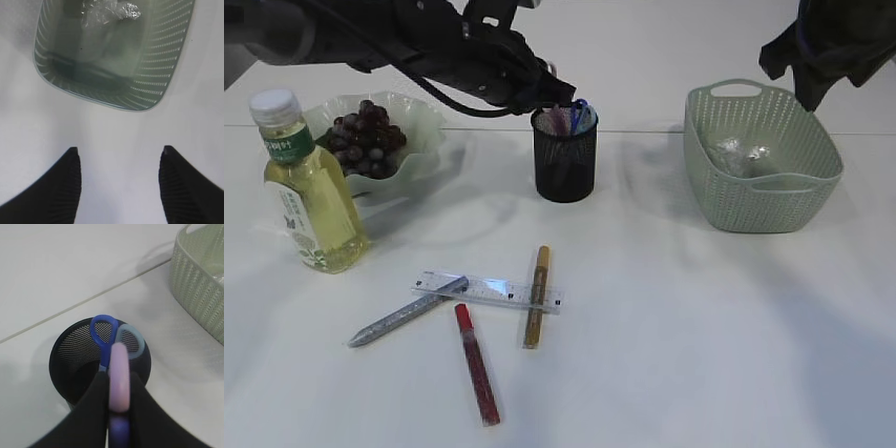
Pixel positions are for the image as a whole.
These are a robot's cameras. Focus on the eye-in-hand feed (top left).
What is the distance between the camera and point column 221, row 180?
It's 16.1 inches away.

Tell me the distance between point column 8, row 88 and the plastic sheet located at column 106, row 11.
Best guess: 6.2 inches.

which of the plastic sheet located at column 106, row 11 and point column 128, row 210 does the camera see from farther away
My answer is point column 128, row 210.

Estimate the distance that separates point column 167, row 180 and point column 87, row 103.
About 9.4 inches apart.

